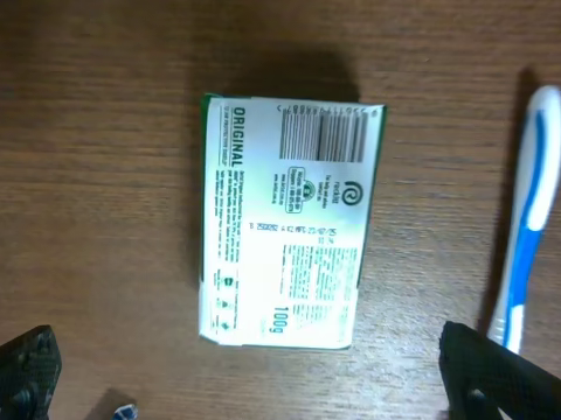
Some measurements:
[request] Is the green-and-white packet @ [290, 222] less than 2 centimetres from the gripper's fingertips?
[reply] No.
